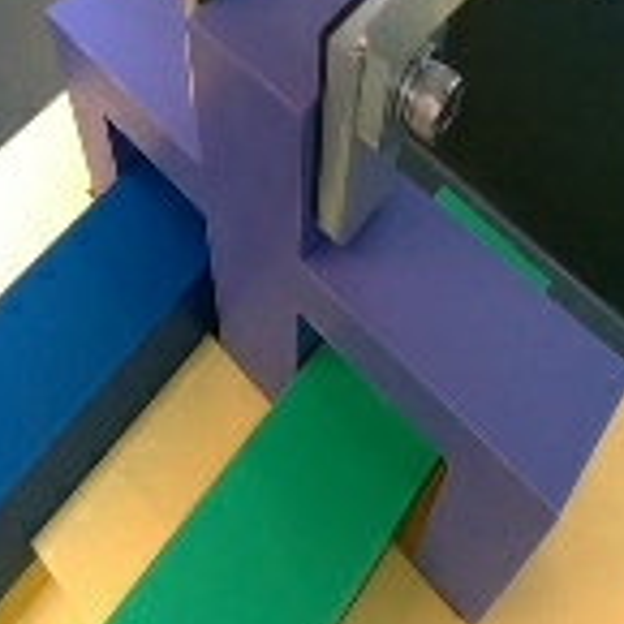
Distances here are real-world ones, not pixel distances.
Input: How far is the spot at <307, 423> from the spot at <527, 419>? No need to be exact.
Output: 6 centimeters
Input: How far is the spot at <247, 329> from the spot at <122, 578>? No need to be exact.
Output: 6 centimeters
Input: How far is the spot at <320, 40> from the spot at <101, 286>? No need to be exact.
Output: 10 centimeters
Input: What's the range from the camera to the spot at <122, 578>? No need to be exact.
Output: 18 centimeters
Input: Tell me which of the spot at <527, 419> and the spot at <307, 423> is more distant from the lens.
Output: The spot at <307, 423>
Input: please estimate depth for the spot at <101, 286>
No need to be exact.
Output: 19 centimeters
